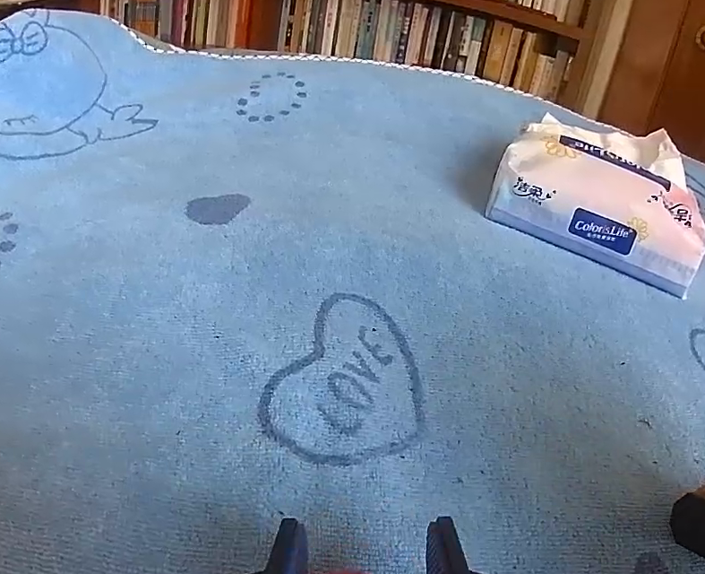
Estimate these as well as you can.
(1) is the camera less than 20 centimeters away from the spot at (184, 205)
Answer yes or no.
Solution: No.
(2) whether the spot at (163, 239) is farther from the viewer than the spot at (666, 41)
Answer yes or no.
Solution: No.
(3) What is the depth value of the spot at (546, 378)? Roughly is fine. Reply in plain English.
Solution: That's 21 centimeters.
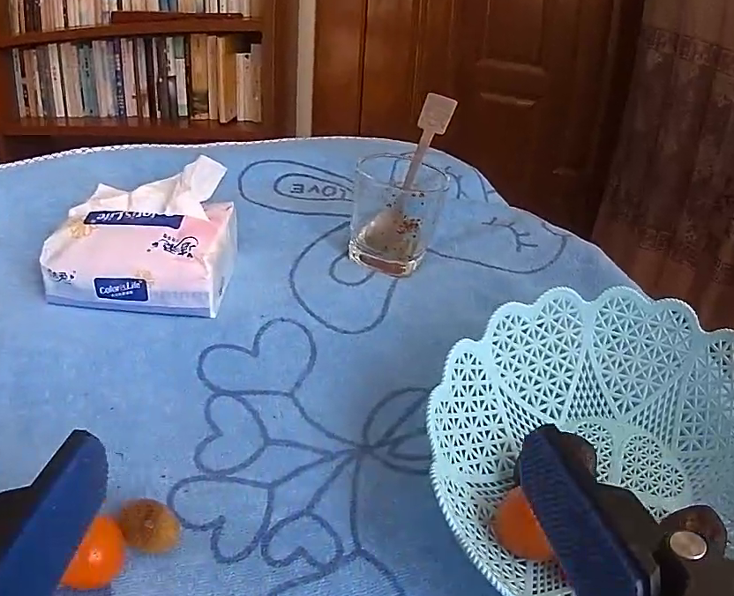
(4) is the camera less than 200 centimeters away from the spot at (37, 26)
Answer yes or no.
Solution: Yes.
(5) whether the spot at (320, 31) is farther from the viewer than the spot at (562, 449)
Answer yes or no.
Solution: Yes.
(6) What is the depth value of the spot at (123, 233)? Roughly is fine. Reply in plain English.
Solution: That's 33 centimeters.
